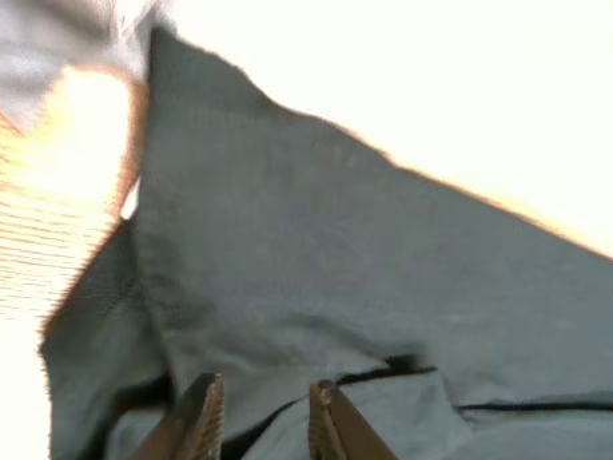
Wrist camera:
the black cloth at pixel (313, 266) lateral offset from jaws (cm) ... right 2.3
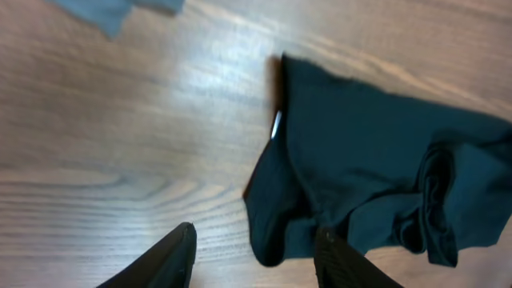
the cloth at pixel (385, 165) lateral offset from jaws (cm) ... right 15.6
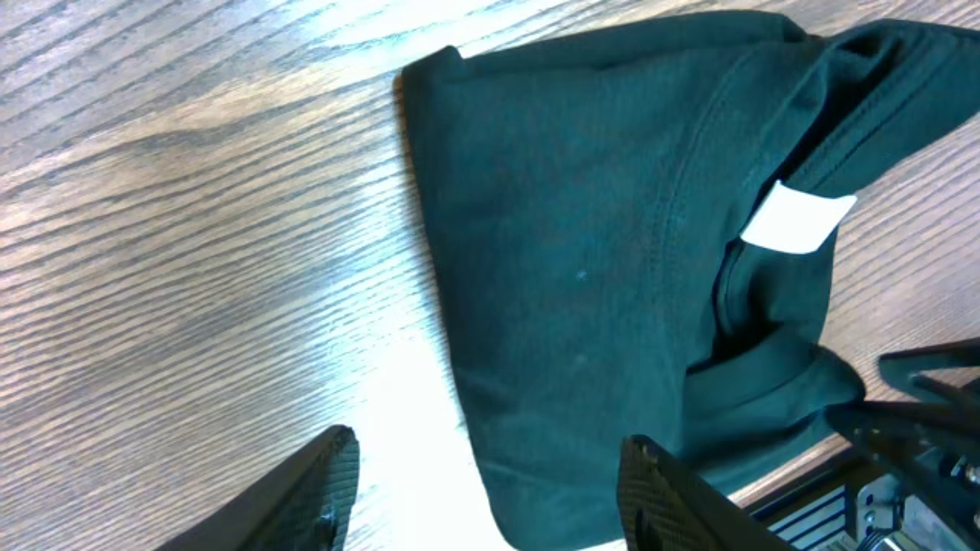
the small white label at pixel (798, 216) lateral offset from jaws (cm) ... right 14.5
